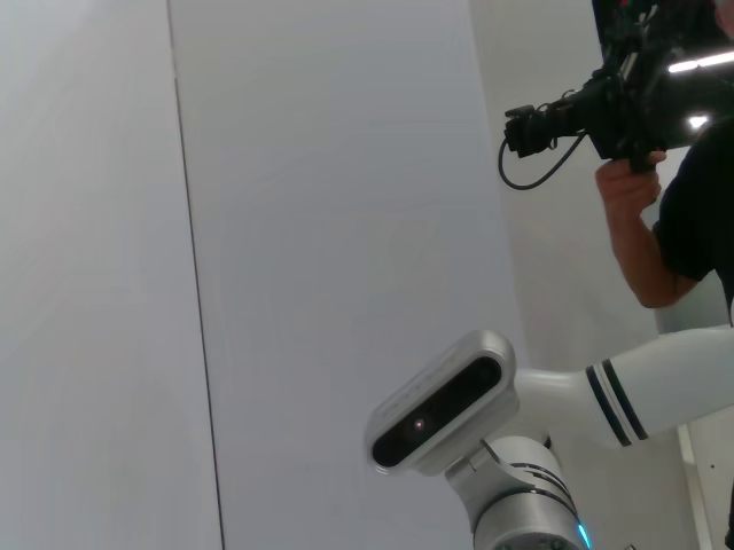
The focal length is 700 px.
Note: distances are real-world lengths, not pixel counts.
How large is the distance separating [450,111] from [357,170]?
0.421 ft

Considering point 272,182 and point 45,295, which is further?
point 272,182

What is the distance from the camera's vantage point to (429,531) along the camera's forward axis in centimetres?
76.2

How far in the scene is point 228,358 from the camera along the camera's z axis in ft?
2.628

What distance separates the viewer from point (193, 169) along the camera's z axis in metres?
0.831

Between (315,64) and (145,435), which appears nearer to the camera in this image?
(145,435)

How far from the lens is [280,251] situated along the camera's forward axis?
2.665 ft

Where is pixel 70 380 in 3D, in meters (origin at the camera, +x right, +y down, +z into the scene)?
(-0.243, 0.087, 0.592)

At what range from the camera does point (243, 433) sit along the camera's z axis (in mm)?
791

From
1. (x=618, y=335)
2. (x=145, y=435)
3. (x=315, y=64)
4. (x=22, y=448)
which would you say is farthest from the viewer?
(x=618, y=335)

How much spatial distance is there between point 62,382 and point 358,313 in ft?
1.074

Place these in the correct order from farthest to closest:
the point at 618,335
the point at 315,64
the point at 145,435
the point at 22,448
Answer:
the point at 618,335
the point at 315,64
the point at 145,435
the point at 22,448

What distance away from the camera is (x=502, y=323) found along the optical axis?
779mm

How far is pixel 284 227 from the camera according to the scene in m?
0.815

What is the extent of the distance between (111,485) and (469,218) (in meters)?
0.462

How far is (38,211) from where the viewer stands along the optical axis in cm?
58.9

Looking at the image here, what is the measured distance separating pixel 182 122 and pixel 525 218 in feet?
3.404

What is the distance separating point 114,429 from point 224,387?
173mm

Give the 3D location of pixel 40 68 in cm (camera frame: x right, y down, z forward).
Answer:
(-28.3, -18.7, 62.8)

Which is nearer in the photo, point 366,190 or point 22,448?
point 22,448

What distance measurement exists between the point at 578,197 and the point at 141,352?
1.254 m

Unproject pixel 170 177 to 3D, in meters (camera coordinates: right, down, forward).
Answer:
(-0.217, -0.116, 0.804)

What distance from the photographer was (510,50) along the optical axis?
1.741 meters
